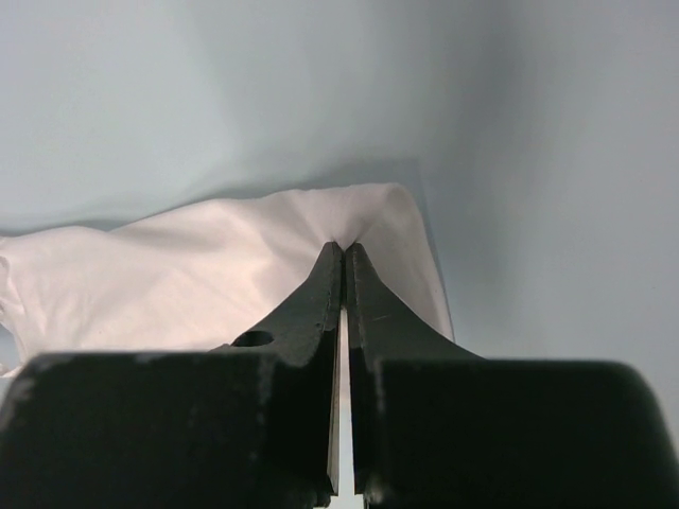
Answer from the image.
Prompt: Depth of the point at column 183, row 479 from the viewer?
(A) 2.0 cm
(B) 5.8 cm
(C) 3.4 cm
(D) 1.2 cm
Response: C

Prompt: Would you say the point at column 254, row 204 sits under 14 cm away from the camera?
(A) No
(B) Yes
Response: A

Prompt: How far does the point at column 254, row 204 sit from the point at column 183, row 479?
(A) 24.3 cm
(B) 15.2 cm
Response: B

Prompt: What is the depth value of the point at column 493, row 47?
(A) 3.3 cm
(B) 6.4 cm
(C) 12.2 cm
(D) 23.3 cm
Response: C

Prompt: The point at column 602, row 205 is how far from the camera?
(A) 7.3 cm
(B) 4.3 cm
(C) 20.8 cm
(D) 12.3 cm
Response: D

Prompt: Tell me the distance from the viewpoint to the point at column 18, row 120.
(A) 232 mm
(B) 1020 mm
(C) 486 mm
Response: A

